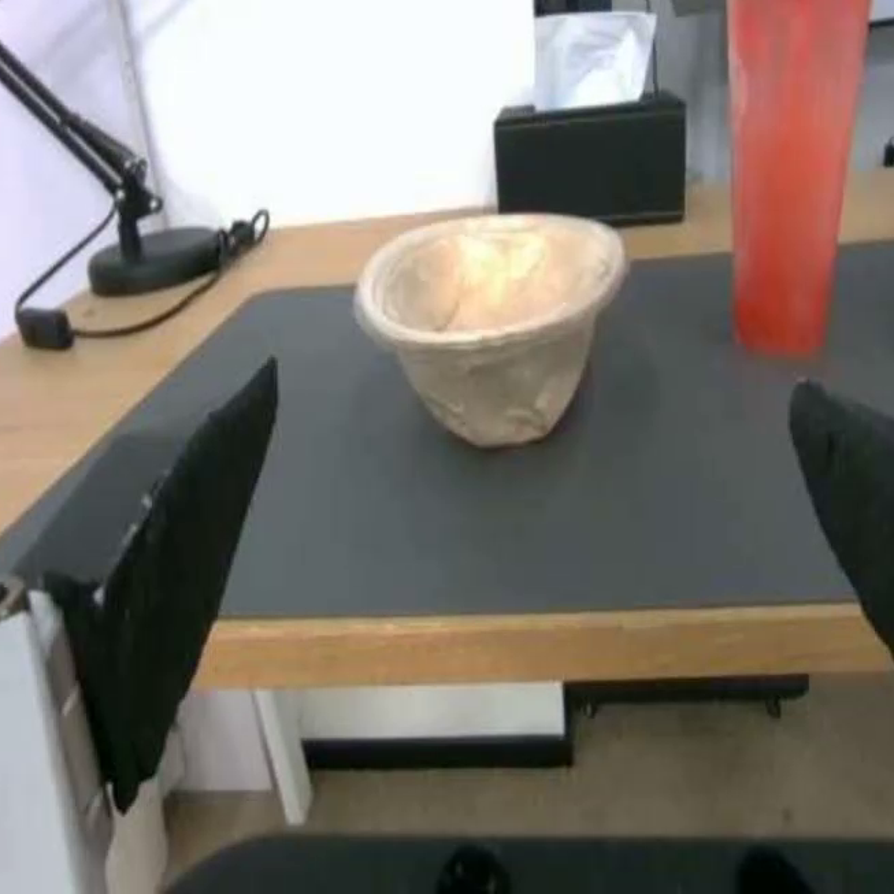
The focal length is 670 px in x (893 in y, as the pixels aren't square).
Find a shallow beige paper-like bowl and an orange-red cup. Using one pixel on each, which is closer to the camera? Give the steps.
Shallow beige paper-like bowl: pixel (488, 303), depth ≈ 45.0 cm
Orange-red cup: pixel (797, 22), depth ≈ 35.4 cm
Compare the depths: 35.4 < 45.0
Closer: orange-red cup
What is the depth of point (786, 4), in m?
0.35
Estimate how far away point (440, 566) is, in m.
0.30
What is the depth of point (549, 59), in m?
0.71
